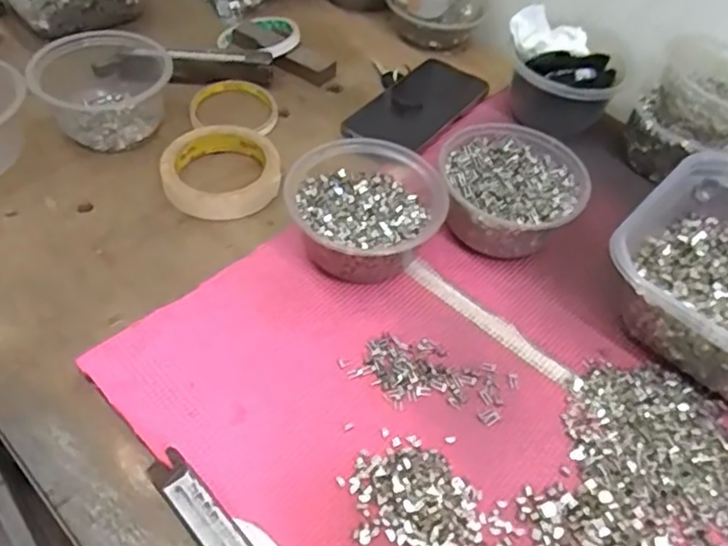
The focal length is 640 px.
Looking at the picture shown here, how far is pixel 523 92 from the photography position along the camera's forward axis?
603 millimetres

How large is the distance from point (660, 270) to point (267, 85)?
40.5cm

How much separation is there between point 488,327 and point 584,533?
0.495 feet

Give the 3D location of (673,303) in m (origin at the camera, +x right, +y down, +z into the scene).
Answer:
(0.202, 0.020, 0.418)

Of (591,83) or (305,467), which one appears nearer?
(305,467)

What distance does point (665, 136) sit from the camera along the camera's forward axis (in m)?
0.554

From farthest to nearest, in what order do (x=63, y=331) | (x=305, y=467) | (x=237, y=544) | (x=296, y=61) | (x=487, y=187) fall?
(x=296, y=61) → (x=487, y=187) → (x=63, y=331) → (x=305, y=467) → (x=237, y=544)

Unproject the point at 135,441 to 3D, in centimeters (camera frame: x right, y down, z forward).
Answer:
(-14.3, 10.5, 39.8)

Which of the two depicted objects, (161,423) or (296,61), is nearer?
(161,423)

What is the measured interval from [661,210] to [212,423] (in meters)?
0.344

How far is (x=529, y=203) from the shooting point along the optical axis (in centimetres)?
47.9

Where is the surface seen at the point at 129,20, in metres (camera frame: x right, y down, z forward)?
(-0.256, -0.276, 0.697)

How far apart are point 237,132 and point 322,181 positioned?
0.406 ft

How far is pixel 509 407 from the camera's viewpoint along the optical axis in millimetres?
424

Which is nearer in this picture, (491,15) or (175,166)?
(175,166)

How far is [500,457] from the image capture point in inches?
15.73

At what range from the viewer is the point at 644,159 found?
0.572 m

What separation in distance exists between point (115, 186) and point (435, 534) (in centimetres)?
37.8

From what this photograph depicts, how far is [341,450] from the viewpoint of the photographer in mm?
393

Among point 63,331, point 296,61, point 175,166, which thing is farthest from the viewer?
point 296,61

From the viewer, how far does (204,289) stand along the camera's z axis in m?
0.464

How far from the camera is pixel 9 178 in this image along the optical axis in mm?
530

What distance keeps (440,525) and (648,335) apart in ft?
0.656
